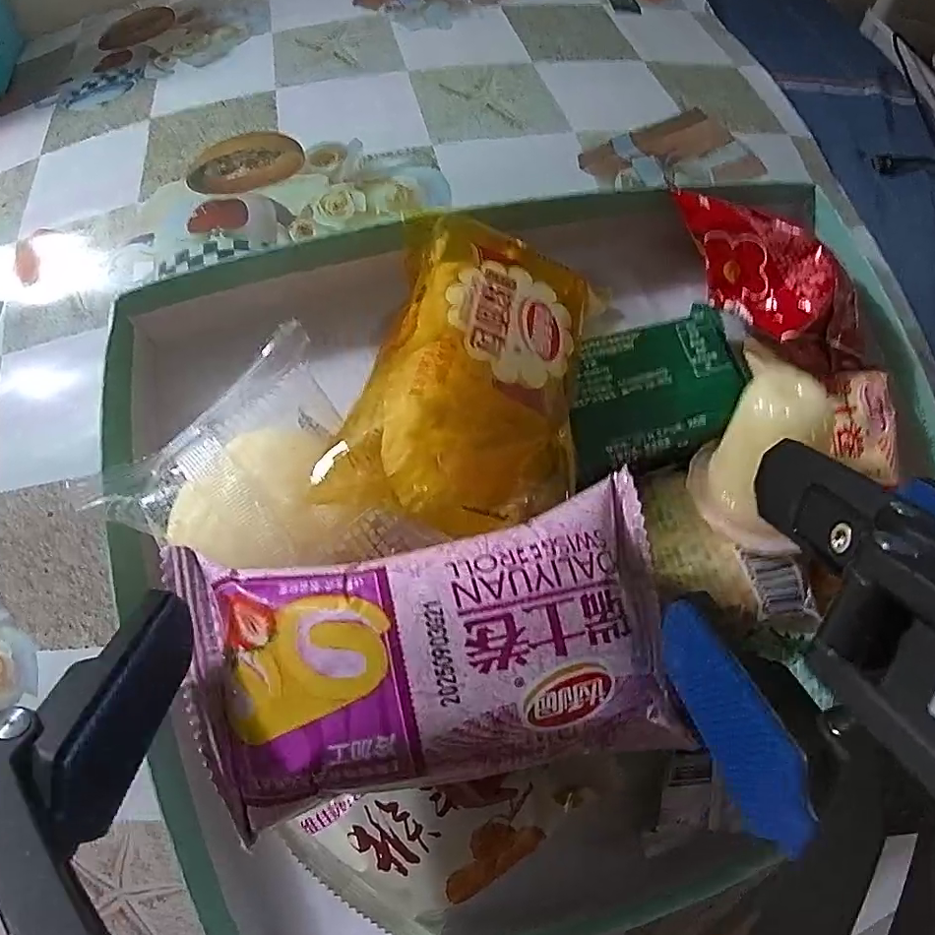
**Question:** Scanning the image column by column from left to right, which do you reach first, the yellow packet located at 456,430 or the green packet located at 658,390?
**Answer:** the yellow packet

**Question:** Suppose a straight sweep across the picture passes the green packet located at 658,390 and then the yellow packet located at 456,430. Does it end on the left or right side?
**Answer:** left

